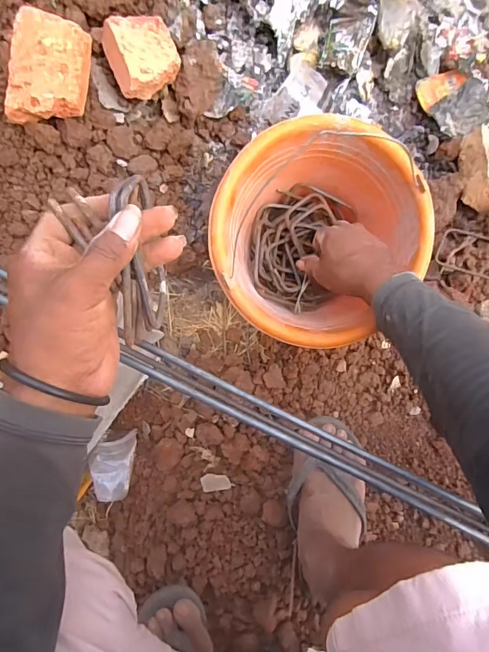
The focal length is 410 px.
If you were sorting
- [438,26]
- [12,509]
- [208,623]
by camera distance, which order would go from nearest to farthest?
[12,509] < [208,623] < [438,26]

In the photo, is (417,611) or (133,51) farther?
(133,51)

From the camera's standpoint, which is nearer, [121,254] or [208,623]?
[121,254]

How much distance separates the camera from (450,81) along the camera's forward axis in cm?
65.2

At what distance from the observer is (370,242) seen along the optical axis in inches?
18.38

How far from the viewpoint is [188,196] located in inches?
24.78

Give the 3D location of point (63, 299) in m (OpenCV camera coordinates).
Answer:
(-0.098, -0.013, 0.226)

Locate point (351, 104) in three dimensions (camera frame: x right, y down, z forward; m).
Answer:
(0.155, -0.317, 0.625)

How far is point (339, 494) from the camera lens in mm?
540

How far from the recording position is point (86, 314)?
231 mm

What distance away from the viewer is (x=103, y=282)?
24.1cm

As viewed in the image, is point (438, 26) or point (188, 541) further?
point (438, 26)

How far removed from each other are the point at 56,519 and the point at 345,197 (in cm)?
53.4

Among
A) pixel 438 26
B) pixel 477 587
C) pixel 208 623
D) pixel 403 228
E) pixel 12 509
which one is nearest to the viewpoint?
pixel 477 587

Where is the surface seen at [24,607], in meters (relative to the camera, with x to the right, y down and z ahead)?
(-0.132, 0.169, 0.234)

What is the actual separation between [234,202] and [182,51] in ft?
0.84

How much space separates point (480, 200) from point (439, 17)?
0.987ft

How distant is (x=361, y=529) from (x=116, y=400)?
0.38 m

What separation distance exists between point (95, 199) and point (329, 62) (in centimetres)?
49.6

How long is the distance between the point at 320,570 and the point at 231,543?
191mm

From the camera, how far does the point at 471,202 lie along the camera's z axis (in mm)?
620

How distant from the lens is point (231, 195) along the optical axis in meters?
0.48

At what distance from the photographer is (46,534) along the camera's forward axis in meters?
0.24
